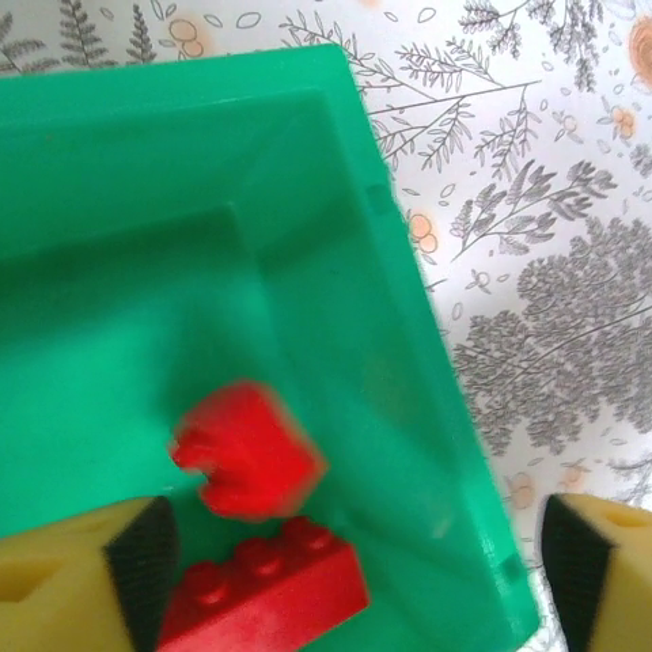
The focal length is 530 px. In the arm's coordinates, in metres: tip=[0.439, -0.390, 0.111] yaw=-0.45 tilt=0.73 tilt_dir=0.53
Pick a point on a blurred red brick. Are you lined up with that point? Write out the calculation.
Blurred red brick: at (245, 451)
Where the gripper would land if lowered vertically: (271, 483)
Gap right in the image ≈ -0.007 m
Gap up in the image ≈ 0.009 m
Image right, in the arm's axes = (cos(yaw), sin(yaw)) = (cos(-0.45), sin(-0.45)) = (0.900, -0.435)
Image up, in the arm's axes = (-sin(yaw), cos(yaw)) = (0.435, 0.900)
Move = gap right × image right + gap up × image up = -0.007 × (0.900, -0.435) + 0.009 × (0.435, 0.900) = (-0.002, 0.011) m
Goal = tip + move = (0.439, -0.390) + (-0.002, 0.011) = (0.437, -0.379) m
Distance to move = √((-0.002)² + 0.011²) = 0.011 m
Lined up (within 0.02 m)? 0.011 < 0.02, so yes
